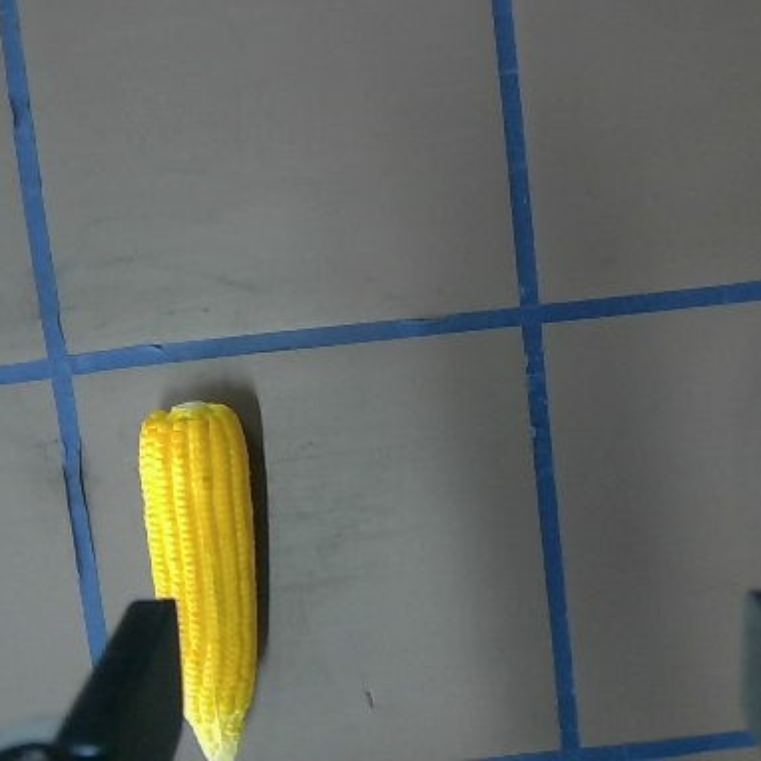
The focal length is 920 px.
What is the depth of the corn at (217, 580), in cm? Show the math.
Real size: about 4.7 cm
Endpoints: (154, 585), (254, 578)
Size in pixels = sqrt((254 - 154)^2 + (585 - 578)^2) = 100 px
Depth = focal length * real size / size in pixels = 920 * 4.7 / 100 = 43.2 cm
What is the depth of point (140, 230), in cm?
45.6
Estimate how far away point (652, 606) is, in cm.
47.6
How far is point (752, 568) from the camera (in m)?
0.474
